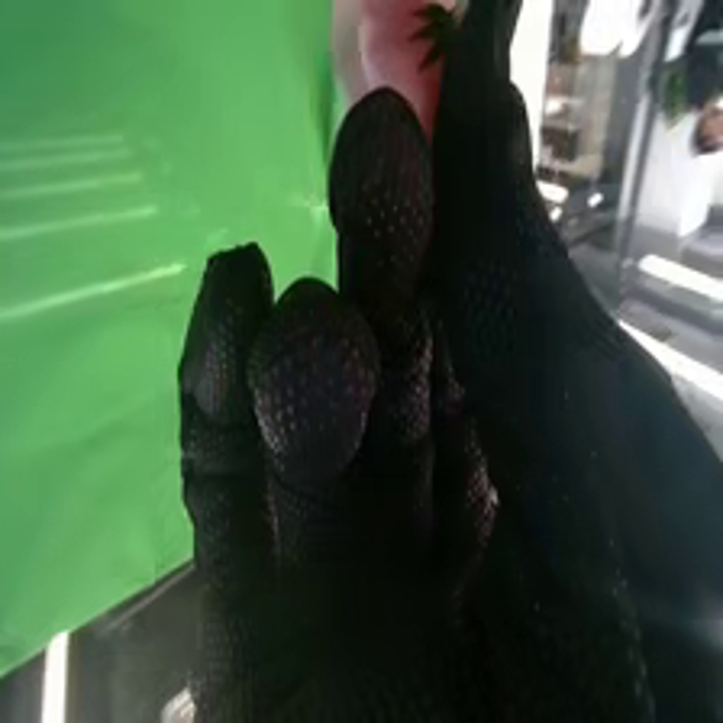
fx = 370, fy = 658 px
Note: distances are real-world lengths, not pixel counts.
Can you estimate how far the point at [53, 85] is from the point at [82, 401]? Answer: 47.0cm.
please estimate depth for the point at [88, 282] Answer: 94.6cm.
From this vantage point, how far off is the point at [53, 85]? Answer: 80.5cm.
